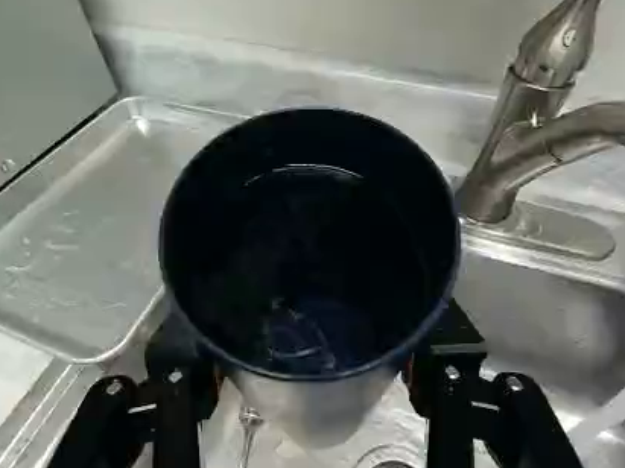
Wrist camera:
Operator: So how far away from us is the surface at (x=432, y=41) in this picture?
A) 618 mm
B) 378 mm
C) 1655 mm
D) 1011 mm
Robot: B)
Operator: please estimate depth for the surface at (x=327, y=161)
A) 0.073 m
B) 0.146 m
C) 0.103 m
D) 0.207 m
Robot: B)
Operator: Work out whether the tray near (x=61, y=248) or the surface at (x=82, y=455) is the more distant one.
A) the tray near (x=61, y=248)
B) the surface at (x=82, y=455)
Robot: A)
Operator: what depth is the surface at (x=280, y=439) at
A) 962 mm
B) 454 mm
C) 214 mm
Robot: B)
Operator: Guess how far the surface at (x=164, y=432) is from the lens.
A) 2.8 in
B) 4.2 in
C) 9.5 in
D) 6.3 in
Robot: B)
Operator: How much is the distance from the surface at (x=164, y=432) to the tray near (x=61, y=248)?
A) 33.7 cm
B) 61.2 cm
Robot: A)
